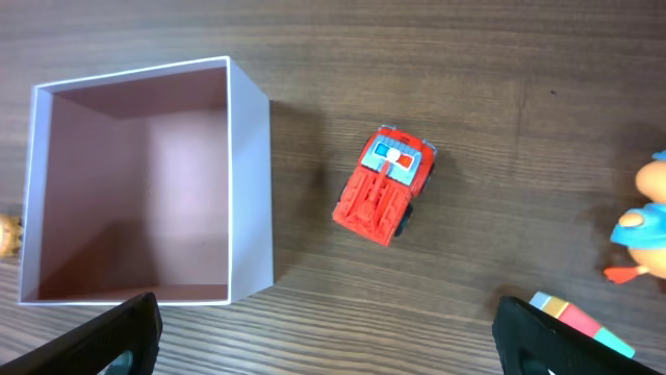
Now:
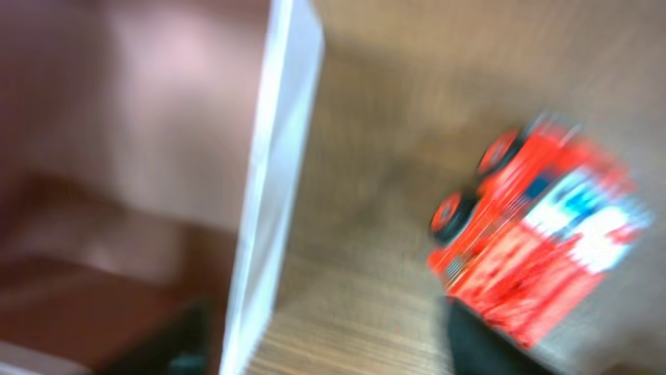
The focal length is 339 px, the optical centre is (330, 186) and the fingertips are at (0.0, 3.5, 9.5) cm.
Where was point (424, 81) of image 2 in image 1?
[330, 120]
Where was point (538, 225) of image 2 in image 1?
[368, 164]
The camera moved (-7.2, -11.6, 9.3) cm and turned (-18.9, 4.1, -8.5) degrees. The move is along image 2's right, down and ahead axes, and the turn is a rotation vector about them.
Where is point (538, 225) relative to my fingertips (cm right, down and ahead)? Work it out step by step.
Match in image 1: (368, 164)
Lens distortion: small
Corrected for the turn = (368, 164) rotated by (18.9, -4.1, 8.5) degrees = (357, 50)
Shift in x = 357 - 538 = -181 px
Pixels from centre = 357 - 330 = 27 px
Depth = (focal length × move right - pixels from centre × move ahead) / shift = (339 × (-7.2) - 27 × 9.3) / (-181) = (-2440.8 - 251.1) / (-181) = -2691.9 / (-181) = 14.9 cm
Right of the camera ≈ 9.3 cm
Down from the camera ≈ 1.7 cm
Offset = (right, down, depth) - fingertips = (9.3, 1.7, 14.9) - (0.0, 3.5, 9.5) = (9.3, -1.8, 5.4) cm
Between the fingers? no
